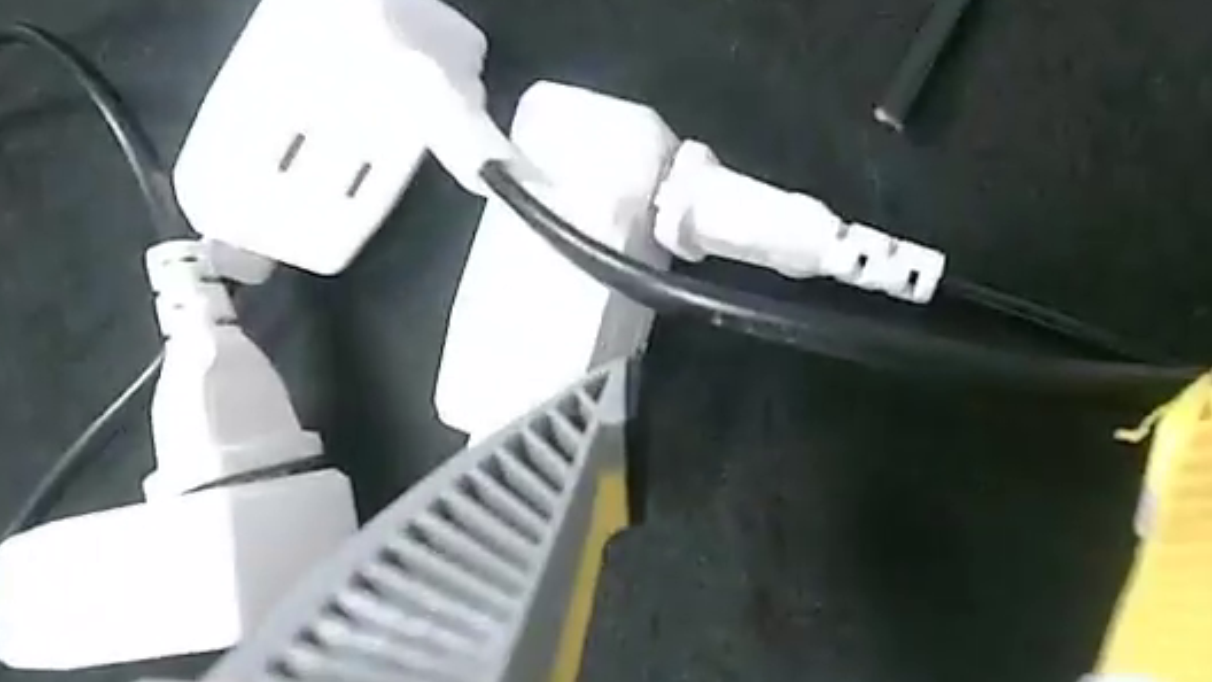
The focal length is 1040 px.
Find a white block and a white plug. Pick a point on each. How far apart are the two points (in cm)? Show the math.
White block: at (540, 267), depth ≈ 14.1 cm
White plug: at (781, 235), depth ≈ 14.3 cm
Gap across the image ≈ 3.3 cm
Depth gap = 14.3 - 14.1 = 0.2 cm
Straight-line distance = √(gap across the image² + depth gap²) = √(3.3² + 0.2²) = 3.3 cm
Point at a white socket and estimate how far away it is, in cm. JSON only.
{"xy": [324, 104], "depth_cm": 15.7}
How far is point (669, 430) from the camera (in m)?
0.157
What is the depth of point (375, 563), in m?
0.090
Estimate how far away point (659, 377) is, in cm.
16.0
